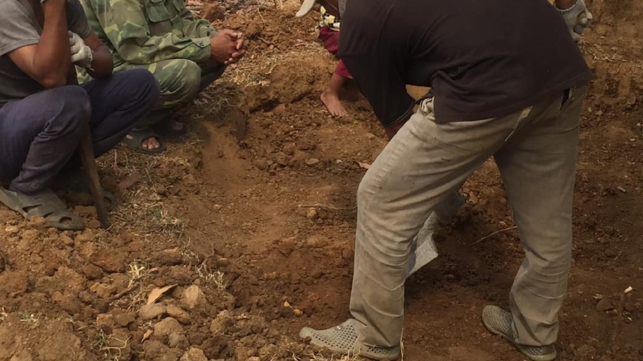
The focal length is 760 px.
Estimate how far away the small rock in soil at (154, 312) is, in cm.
290.6
